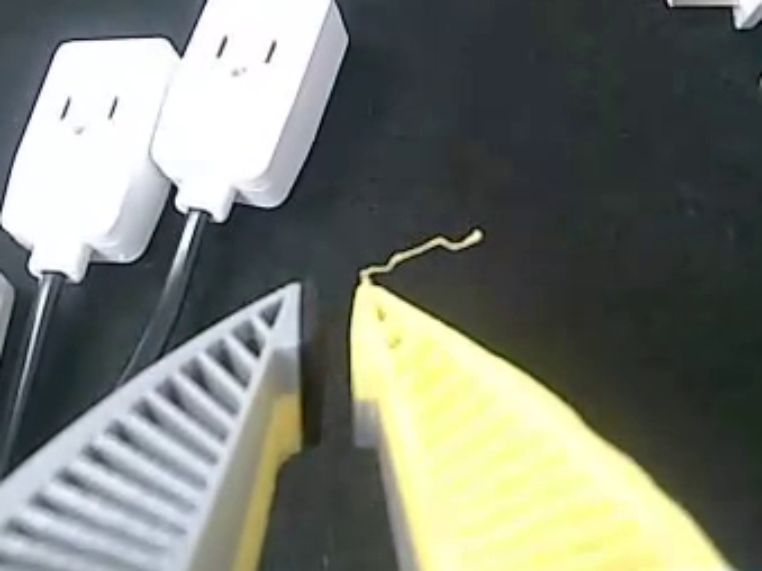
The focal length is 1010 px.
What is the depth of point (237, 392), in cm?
11.3
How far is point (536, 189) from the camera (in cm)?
22.7
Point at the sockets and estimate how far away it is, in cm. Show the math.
Location: (255, 84)
Edge pixels: (180, 72), (320, 122)
Size in the image = sqrt((320 - 180)**2 + (122 - 72)**2) = 149 px
True size ~ 3.5 cm
Distance from the camera = focal length * true size / size in the image = 1010 * 3.5 / 149 = 23.7 cm
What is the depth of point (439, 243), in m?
0.22
